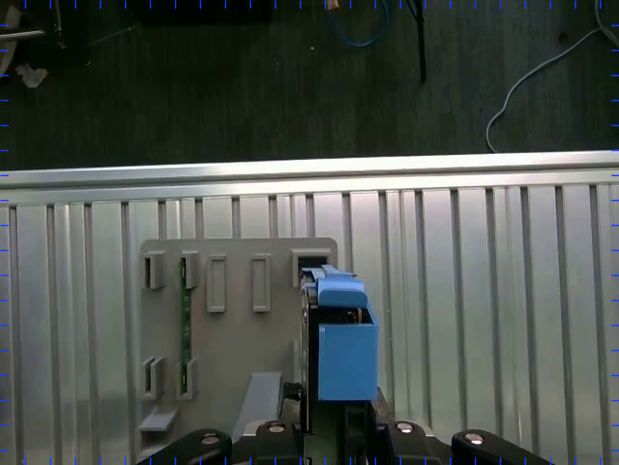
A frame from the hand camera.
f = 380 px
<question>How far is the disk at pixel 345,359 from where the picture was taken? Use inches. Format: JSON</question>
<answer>{"value_in": 4.6}</answer>
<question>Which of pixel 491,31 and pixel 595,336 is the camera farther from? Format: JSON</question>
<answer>{"value": "pixel 491,31"}</answer>
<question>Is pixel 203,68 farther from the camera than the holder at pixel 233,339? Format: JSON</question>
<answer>{"value": true}</answer>
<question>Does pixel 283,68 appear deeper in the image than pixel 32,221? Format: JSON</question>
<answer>{"value": true}</answer>
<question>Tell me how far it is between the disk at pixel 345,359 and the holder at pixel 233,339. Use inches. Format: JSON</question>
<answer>{"value_in": 11.9}</answer>
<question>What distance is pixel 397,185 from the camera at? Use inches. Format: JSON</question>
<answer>{"value_in": 16.4}</answer>
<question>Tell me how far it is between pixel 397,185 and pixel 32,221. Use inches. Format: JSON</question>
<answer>{"value_in": 15.4}</answer>
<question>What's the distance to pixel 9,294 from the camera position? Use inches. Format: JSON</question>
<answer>{"value_in": 15.7}</answer>
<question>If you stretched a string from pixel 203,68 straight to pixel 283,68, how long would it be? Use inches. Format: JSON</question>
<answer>{"value_in": 10.2}</answer>
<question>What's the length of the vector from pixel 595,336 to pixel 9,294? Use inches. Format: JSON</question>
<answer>{"value_in": 25.1}</answer>
